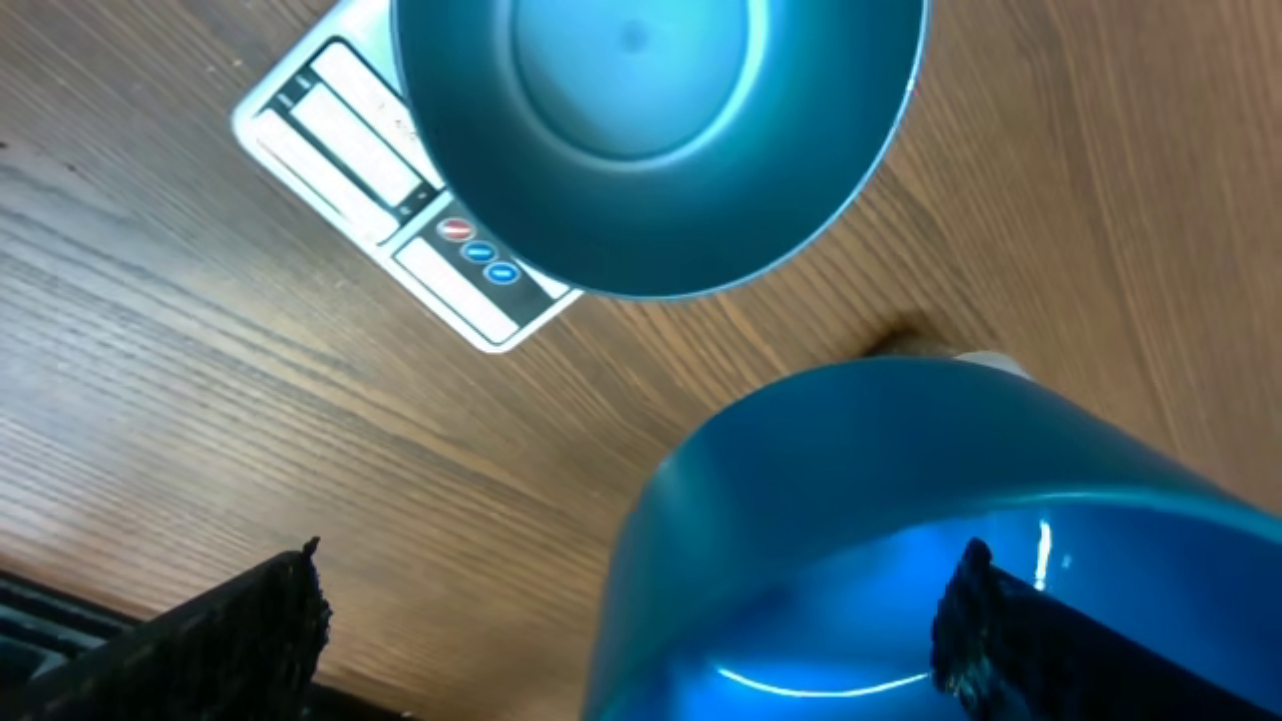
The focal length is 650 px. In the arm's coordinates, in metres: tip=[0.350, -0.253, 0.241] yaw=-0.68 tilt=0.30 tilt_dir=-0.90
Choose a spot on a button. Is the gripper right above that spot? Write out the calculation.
Button: pixel (501, 279)
Where the gripper would land: (514, 253)
Error right in the image ≈ 0.001 m
Error up in the image ≈ -0.043 m
Image right, in the arm's axes = (cos(yaw), sin(yaw)) = (cos(-0.68), sin(-0.68)) = (0.778, -0.629)
Image up, in the arm's axes = (-sin(yaw), cos(yaw)) = (0.629, 0.778)
Move = error right * image right + error up * image up = 0.001 * (0.778, -0.629) + (-0.043) * (0.629, 0.778) = (-0.026, -0.034) m
Target = tip + move = (0.350, -0.253) + (-0.026, -0.034) = (0.324, -0.287) m
Length of the move = sqrt((-0.026)^2 + (-0.034)^2) = 0.043 m
Lined up (within 0.02 m)? 0.043 >= 0.02, so no
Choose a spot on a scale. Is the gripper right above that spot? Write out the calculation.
Scale: pixel (323, 123)
Where the gripper would land: (514, 253)
Error right in the image ≈ -0.063 m
Error up in the image ≈ 0.030 m
Image right, in the arm's axes = (cos(yaw), sin(yaw)) = (cos(-0.68), sin(-0.68)) = (0.778, -0.629)
Image up, in the arm's axes = (-sin(yaw), cos(yaw)) = (0.629, 0.778)
Move = error right * image right + error up * image up = -0.063 * (0.778, -0.629) + 0.030 * (0.629, 0.778) = (-0.030, 0.063) m
Target = tip + move = (0.350, -0.253) + (-0.030, 0.063) = (0.320, -0.190) m
Length of the move = sqrt((-0.030)^2 + 0.063^2) = 0.070 m
Lined up (within 0.02 m)? 0.070 >= 0.02, so no
